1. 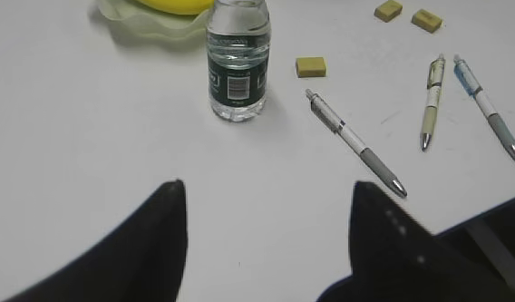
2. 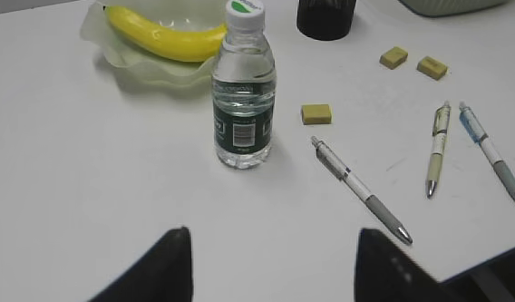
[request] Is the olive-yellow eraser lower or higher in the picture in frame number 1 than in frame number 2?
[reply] higher
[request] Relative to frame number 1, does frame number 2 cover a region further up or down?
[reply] up
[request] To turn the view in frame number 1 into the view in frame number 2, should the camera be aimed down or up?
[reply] up
